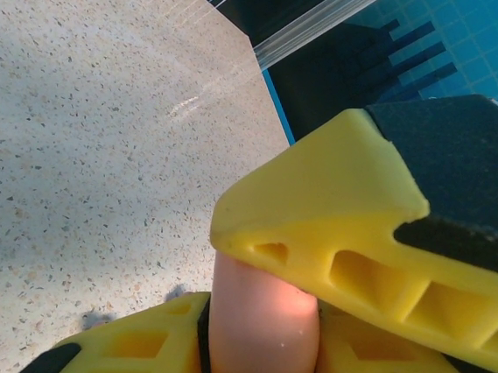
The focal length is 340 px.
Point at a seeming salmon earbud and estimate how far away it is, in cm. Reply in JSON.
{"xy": [263, 317], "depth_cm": 6.1}
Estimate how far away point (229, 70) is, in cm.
52.4
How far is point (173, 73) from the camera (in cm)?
37.5
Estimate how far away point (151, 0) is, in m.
0.400
